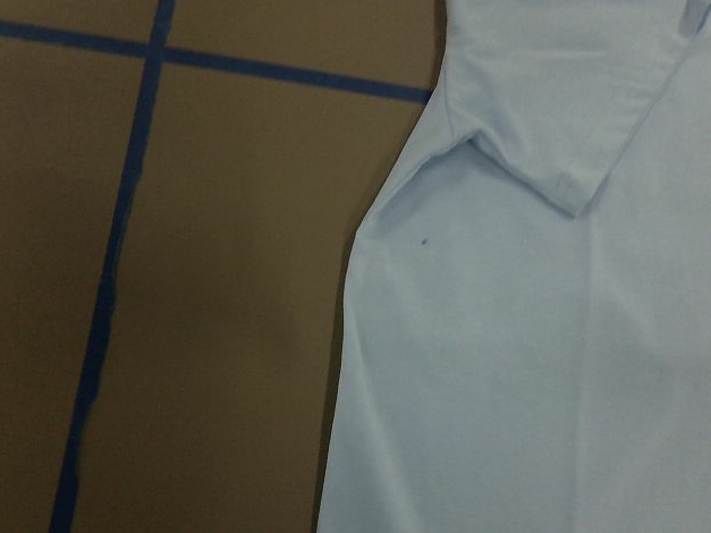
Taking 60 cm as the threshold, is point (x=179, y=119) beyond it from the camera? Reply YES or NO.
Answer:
NO
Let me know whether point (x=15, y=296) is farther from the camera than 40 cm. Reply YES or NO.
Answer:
NO
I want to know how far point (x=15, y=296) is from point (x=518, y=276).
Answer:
Best guess: 26.7 cm.
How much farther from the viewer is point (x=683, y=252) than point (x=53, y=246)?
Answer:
4.2 cm farther.
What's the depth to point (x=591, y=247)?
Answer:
The depth is 30.8 cm.
